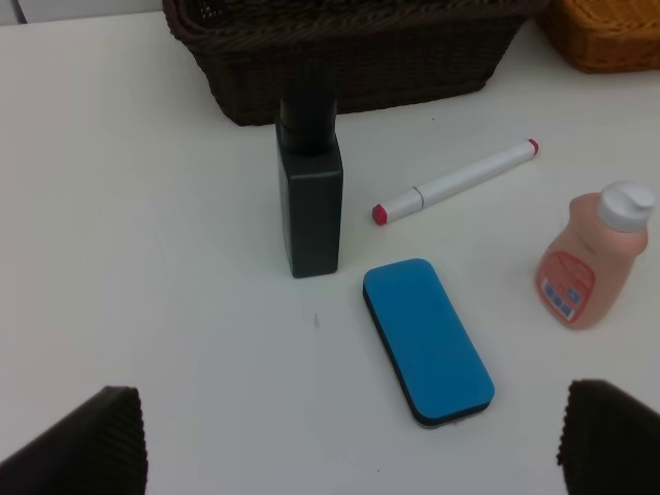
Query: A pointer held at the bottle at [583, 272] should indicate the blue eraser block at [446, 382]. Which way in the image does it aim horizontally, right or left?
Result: left
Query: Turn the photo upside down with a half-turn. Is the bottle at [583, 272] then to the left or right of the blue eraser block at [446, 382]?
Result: left
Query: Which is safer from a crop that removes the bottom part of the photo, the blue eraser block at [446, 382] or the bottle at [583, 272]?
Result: the bottle
